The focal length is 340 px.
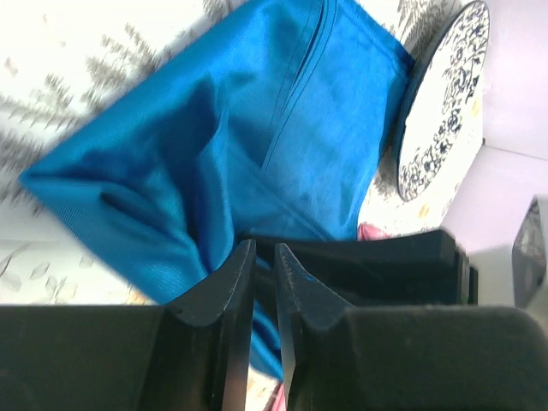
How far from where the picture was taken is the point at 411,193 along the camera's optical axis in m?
0.414

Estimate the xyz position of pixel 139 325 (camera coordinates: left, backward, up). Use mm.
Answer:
(12, -32, -11)

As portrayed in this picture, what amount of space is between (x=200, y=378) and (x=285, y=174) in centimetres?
18.8

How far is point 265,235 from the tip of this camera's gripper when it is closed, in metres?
0.085

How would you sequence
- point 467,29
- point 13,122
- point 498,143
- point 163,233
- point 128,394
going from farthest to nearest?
point 498,143, point 467,29, point 163,233, point 13,122, point 128,394

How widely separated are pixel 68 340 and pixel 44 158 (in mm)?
109

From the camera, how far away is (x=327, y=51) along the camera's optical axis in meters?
0.213

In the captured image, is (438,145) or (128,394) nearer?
(128,394)

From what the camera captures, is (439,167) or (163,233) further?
(439,167)

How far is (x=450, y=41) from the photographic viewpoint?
34.9 centimetres

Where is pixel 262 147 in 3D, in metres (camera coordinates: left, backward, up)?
(0.003, -0.198, 0.036)

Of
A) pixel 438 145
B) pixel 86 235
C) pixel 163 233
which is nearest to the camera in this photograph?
pixel 86 235

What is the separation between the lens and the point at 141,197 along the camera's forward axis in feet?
0.472

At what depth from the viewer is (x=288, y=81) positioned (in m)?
0.184

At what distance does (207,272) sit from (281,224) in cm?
7.9

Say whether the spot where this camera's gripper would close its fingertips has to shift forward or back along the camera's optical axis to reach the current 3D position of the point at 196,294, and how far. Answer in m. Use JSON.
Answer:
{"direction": "back", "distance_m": 0.063}

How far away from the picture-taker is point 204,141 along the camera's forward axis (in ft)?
0.521

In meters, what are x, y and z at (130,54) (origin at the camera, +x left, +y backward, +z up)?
(0.053, -0.128, 0.059)

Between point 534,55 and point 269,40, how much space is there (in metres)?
0.504

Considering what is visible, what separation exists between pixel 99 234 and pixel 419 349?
0.134 m

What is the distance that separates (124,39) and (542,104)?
2.280 feet

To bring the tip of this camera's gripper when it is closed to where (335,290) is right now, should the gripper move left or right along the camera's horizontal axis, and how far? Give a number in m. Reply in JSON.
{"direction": "right", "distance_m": 0.041}

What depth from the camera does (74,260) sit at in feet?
0.474

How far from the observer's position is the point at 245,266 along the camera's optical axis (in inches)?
4.34

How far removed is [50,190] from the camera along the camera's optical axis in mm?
116

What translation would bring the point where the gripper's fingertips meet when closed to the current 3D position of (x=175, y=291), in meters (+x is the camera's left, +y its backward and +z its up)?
(0.047, -0.028, -0.026)

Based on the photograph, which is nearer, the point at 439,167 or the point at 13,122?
the point at 13,122
